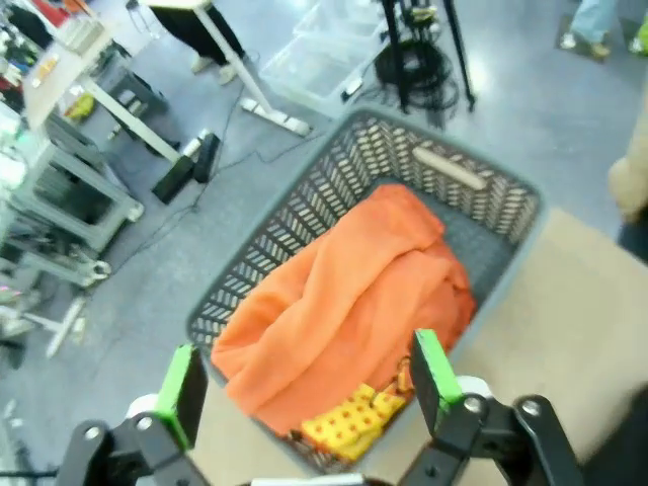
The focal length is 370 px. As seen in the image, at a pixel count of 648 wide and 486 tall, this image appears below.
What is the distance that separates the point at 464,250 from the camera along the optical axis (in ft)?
1.30

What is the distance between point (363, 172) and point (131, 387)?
168.2 centimetres

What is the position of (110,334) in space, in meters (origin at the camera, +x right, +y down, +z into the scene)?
(-1.139, 0.443, 1.719)

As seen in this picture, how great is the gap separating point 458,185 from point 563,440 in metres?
0.33

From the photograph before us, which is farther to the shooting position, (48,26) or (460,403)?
(48,26)

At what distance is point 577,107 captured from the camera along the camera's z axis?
50.77 inches

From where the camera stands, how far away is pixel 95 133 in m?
2.60

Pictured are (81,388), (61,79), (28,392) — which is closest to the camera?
(61,79)

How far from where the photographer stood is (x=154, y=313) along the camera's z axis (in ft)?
5.43

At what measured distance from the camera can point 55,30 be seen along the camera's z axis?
2.11 metres

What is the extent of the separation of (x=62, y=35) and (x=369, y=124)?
7.185 ft

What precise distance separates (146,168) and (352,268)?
7.225 ft

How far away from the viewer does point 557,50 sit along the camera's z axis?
1418mm

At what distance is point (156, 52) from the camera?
2756 mm

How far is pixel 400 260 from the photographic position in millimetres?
297

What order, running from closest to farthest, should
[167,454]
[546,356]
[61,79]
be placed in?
1. [167,454]
2. [546,356]
3. [61,79]

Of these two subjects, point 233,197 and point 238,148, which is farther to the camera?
point 238,148

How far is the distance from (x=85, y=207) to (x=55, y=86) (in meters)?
0.78

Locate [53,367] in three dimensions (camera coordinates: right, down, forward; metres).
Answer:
(-1.730, 0.737, 1.826)

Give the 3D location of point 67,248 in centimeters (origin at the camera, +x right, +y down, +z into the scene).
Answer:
(-146.4, -2.0, 175.5)

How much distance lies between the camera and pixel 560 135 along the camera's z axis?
128.3 centimetres

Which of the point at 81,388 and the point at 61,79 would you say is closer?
the point at 61,79

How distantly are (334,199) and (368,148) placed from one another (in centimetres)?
7.2
